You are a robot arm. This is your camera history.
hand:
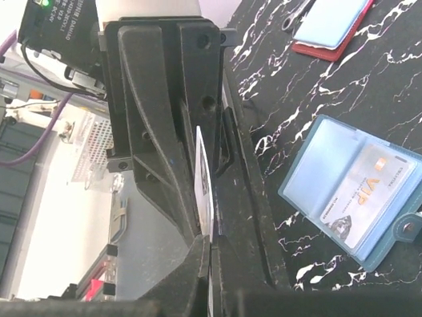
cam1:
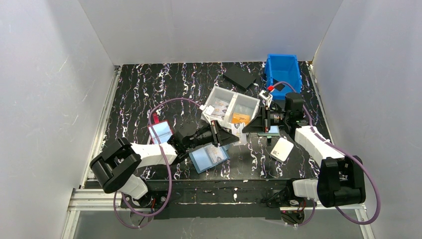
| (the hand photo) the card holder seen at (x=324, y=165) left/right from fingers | 117 millimetres right |
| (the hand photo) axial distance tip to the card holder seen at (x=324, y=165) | 176 millimetres |
